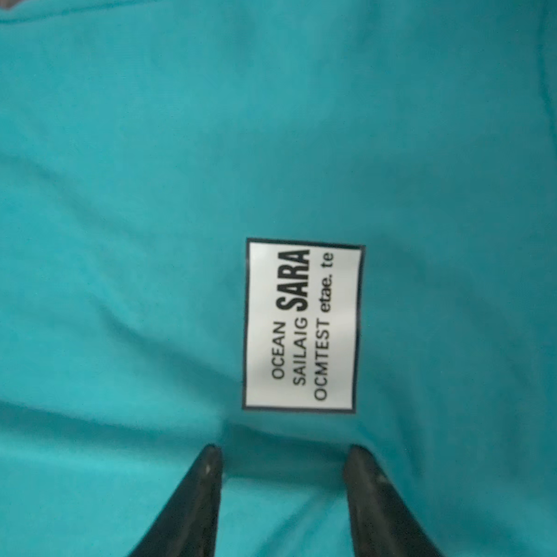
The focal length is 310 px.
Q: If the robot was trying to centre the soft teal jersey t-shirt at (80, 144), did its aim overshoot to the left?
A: No.
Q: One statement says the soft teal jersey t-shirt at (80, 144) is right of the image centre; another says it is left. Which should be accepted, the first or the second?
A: The second.
